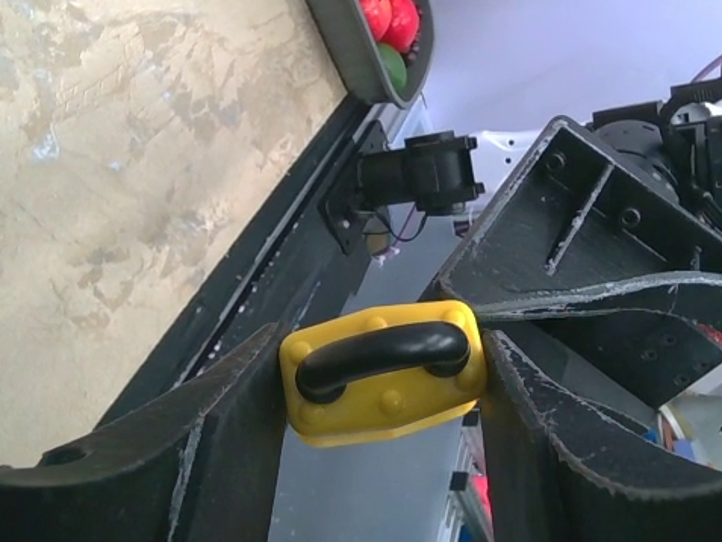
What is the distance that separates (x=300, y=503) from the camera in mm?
535

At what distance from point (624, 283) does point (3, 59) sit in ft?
1.100

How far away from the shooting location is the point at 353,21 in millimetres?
608

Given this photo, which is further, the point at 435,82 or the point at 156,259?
the point at 435,82

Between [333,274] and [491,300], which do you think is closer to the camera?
[491,300]

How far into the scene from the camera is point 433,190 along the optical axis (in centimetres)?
61.9

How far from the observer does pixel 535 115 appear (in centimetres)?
88.1

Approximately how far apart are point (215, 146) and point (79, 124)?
125 mm

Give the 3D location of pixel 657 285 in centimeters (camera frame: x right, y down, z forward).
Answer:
(8.5, 0.4, 16.2)

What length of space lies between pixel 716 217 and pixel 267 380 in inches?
8.60

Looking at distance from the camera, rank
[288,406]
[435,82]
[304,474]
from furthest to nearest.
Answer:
[435,82], [304,474], [288,406]

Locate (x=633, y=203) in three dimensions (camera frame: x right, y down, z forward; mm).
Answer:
(86, -21, 179)

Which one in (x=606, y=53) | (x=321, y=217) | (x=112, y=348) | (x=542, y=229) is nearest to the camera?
(x=542, y=229)

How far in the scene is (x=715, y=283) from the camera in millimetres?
165

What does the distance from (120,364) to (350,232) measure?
0.317 m

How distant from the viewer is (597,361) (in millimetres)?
221

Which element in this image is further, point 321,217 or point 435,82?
point 435,82

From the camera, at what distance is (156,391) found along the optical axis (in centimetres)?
41.0

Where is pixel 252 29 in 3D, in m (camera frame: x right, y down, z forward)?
(-0.098, -0.219, 0.533)

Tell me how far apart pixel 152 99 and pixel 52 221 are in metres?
0.121

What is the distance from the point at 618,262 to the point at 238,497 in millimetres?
129

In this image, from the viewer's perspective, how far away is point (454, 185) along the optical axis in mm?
607

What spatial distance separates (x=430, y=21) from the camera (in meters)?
0.807
